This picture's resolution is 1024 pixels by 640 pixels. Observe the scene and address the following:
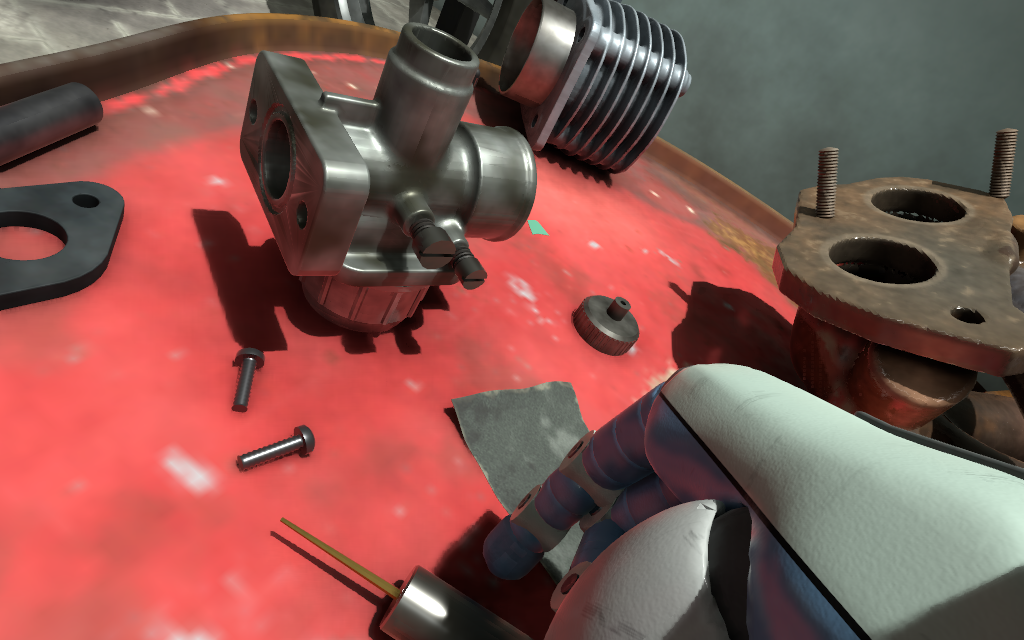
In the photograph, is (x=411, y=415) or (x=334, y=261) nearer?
(x=334, y=261)

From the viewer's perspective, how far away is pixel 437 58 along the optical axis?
157 mm

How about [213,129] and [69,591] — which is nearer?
[69,591]

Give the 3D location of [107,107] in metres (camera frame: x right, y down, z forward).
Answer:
(-0.157, -0.082, 0.236)

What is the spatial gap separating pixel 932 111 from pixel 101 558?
4.708ft

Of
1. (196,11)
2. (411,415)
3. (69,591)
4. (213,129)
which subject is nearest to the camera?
(69,591)

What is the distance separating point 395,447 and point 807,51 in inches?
52.63

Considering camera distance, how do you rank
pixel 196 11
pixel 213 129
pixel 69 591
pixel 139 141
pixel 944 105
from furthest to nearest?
1. pixel 944 105
2. pixel 196 11
3. pixel 213 129
4. pixel 139 141
5. pixel 69 591

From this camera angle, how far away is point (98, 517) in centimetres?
13.4

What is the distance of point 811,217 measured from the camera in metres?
0.283

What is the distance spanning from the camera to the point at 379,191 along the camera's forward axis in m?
0.174

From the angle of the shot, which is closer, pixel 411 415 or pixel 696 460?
pixel 696 460

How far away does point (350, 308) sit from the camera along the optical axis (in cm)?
19.9

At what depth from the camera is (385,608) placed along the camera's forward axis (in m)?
0.148

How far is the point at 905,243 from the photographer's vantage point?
10.17 inches

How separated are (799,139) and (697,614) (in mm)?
1409

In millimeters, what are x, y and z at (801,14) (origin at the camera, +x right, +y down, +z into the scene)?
(570, -601, 1196)

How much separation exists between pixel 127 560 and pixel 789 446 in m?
0.135

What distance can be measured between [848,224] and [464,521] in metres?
0.219

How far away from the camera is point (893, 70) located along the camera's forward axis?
1164 millimetres

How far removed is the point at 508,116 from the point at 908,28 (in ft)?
3.603

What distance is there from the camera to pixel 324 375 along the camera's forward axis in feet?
0.624

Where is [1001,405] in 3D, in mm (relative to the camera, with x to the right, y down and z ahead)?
(247, 43, 307)
